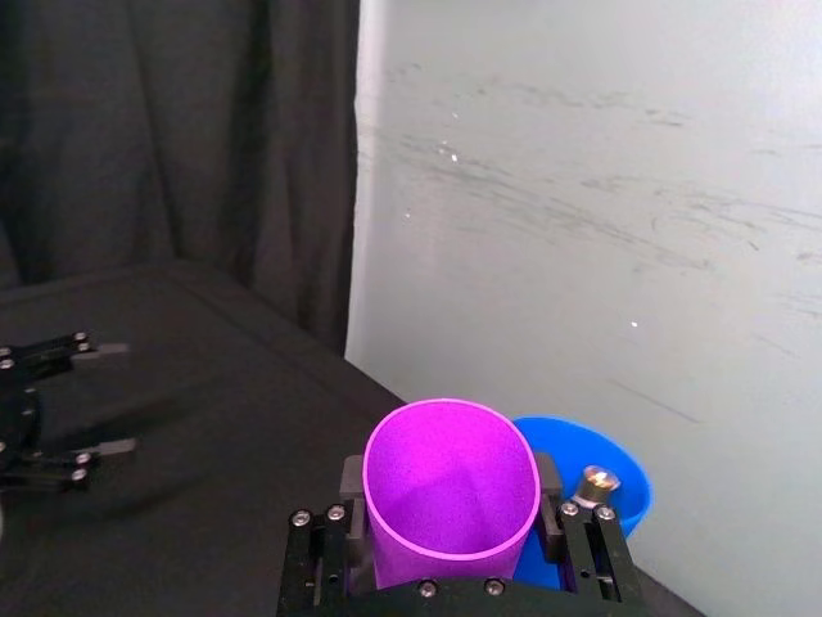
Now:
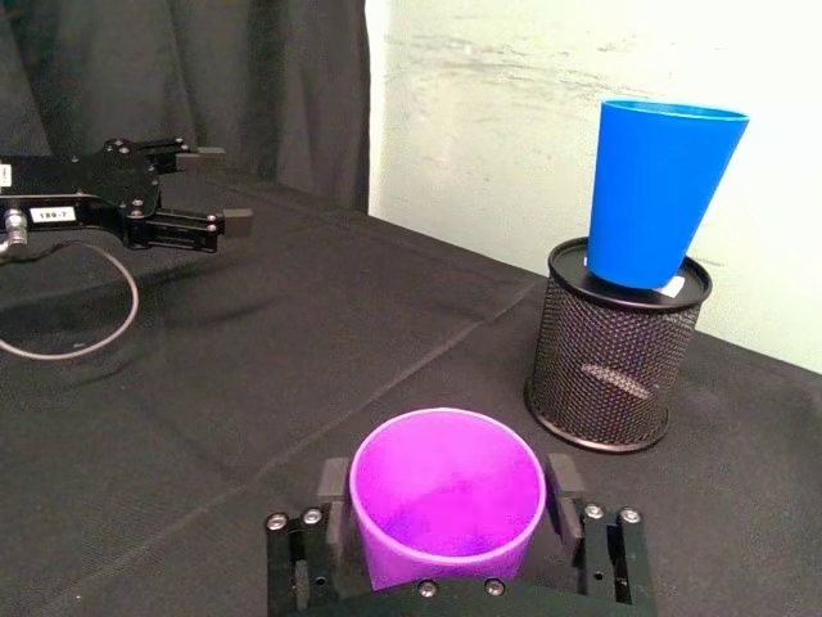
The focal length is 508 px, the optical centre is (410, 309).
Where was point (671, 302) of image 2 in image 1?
out of view
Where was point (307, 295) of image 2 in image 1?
[222, 477]
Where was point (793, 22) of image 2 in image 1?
[779, 197]
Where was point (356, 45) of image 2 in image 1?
[344, 140]
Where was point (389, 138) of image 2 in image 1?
[375, 228]
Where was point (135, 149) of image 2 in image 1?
[22, 358]
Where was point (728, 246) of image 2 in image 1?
[707, 405]
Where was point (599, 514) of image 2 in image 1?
on the gripper
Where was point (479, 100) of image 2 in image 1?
[463, 209]
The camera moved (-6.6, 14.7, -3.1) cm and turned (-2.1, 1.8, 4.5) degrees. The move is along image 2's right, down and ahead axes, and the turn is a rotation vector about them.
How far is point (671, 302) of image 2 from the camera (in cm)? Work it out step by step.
In image 1: out of view, so can't triangulate
Depth by eye ≈ 24.2 cm
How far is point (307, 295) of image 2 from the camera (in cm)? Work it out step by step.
In image 1: (222, 477)
Lens distortion: small
Corrected for the turn = (222, 477) rotated by (2.1, -1.8, -4.5) degrees = (219, 473)
Parallax in y = 473 − 295 = 178 px
Pixels from centre = 473 − 309 = 164 px
Depth = (focal length × move down − pixels from centre × move ahead) / parallax = (508 × 14.7 − 164 × (-3.1)) / 178 = (7467.6 − (-508.4)) / 178 = 7976 / 178 = 44.8 cm
